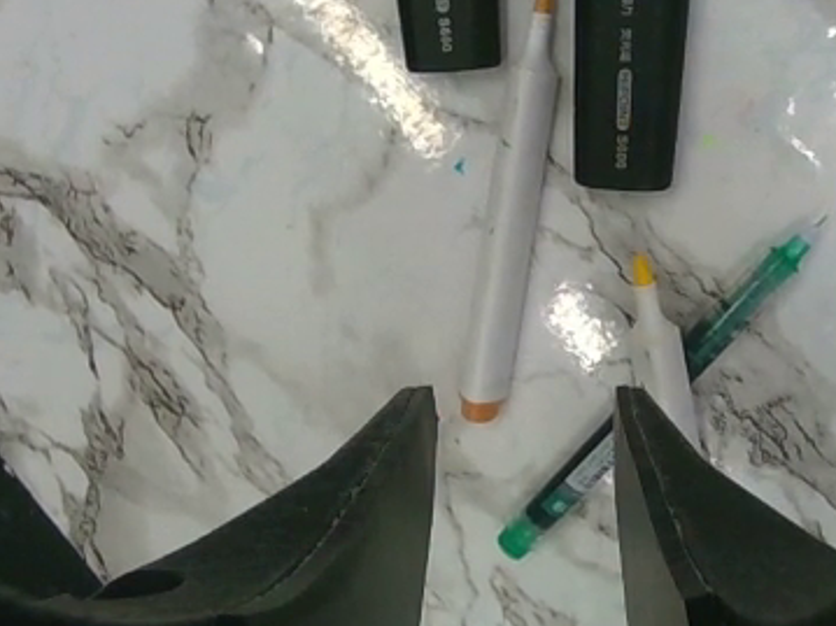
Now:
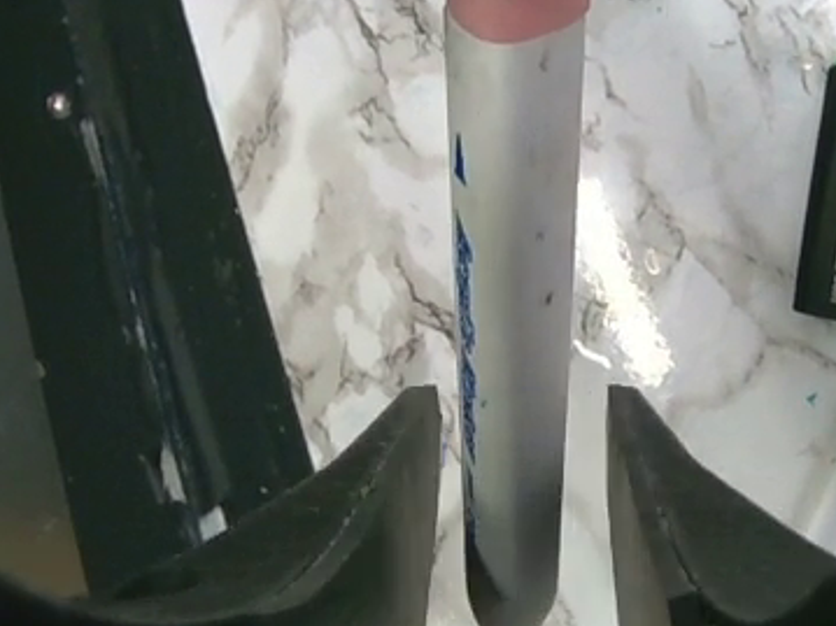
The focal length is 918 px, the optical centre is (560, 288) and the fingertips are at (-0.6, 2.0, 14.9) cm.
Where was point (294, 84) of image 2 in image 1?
out of view
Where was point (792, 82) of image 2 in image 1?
out of view
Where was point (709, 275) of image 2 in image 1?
[310, 53]
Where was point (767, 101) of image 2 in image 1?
out of view
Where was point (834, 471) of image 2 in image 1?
[495, 242]
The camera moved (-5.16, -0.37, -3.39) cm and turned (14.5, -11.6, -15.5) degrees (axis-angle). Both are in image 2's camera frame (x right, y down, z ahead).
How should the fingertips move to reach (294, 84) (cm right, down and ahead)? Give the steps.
Match in image 1: out of view, so can't triangulate
Estimated depth ≈ 36.1 cm
Right of the camera = (x - centre x) × depth / focal length = (294 - 560) × 36.1 / 918 = -10.5 cm
Down from the camera = (y - centre y) × depth / focal length = (84 - 288) × 36.1 / 918 = -8.0 cm
From the fingertips = (right, down, depth) - fingertips = (-10.5, -8.0, 36.1) - (-0.6, 2.0, 14.9) = (-9.9, -10.0, 21.2) cm
Between the fingers? no
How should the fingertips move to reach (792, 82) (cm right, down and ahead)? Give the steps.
Match in image 1: out of view, so can't triangulate
Estimated depth ≈ 28.3 cm
Right of the camera = (x - centre x) × depth / focal length = (792 - 560) × 28.3 / 918 = 7.2 cm
Down from the camera = (y - centre y) × depth / focal length = (82 - 288) × 28.3 / 918 = -6.4 cm
From the fingertips = (right, down, depth) - fingertips = (7.2, -6.4, 28.3) - (-0.6, 2.0, 14.9) = (7.8, -8.4, 13.4) cm
Between the fingers? no
